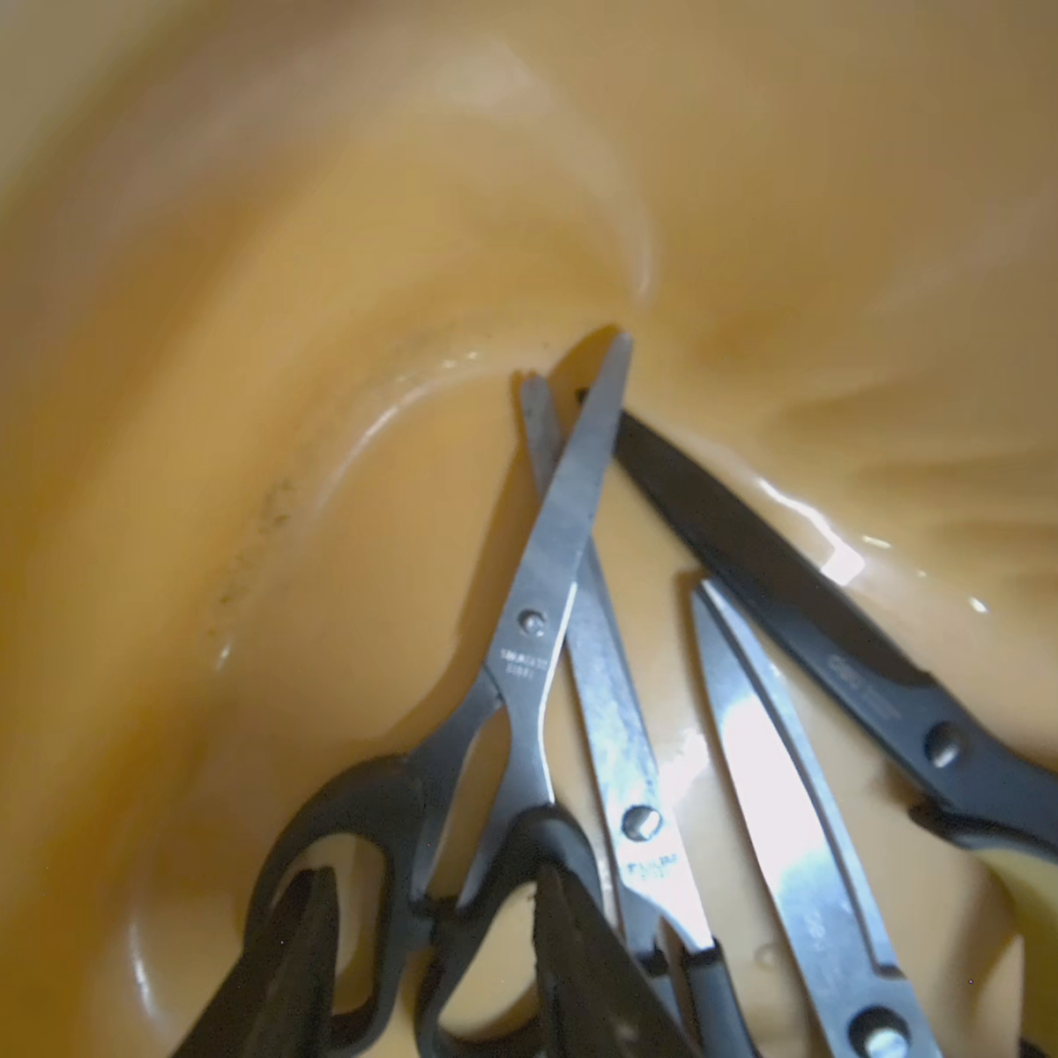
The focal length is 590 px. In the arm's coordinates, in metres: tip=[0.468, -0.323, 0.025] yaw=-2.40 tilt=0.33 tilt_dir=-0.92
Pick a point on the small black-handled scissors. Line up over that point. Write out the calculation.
Small black-handled scissors: at (383, 802)
Going straight down, the gripper lands at: (448, 858)
Error right in the picture ≈ -0.010 m
Error up in the picture ≈ 0.009 m
Picture right, in the arm's axes = (cos(yaw), sin(yaw)) = (cos(-2.40), sin(-2.40)) = (-0.737, -0.675)
Picture up, in the arm's axes = (-sin(yaw), cos(yaw)) = (0.675, -0.737)
Move = error right × picture right + error up × picture up = -0.010 × (-0.737, -0.675) + 0.009 × (0.675, -0.737) = (0.013, 0.000) m
Goal = tip + move = (0.468, -0.323) + (0.013, 0.000) = (0.481, -0.323) m
Distance to move = √(0.013² + 0.000²) = 0.013 m
Lined up before moving (within 0.02 m)? 0.013 < 0.02, so yes
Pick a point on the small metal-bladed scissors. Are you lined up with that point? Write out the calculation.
Small metal-bladed scissors: at (648, 850)
Going straight down, the gripper lands at: (448, 858)
Error right in the picture ≈ 0.034 m
Error up in the picture ≈ 0.000 m
Picture right, in the arm's axes = (cos(yaw), sin(yaw)) = (cos(-2.40), sin(-2.40)) = (-0.737, -0.675)
Picture up, in the arm's axes = (-sin(yaw), cos(yaw)) = (0.675, -0.737)
Move = error right × picture right + error up × picture up = 0.034 × (-0.737, -0.675) + 0.000 × (0.675, -0.737) = (-0.025, -0.023) m
Goal = tip + move = (0.468, -0.323) + (-0.025, -0.023) = (0.443, -0.346) m
Distance to move = √((-0.025)² + (-0.023)²) = 0.034 m
Lined up (within 0.02 m)? 0.034 ≥ 0.02, so no
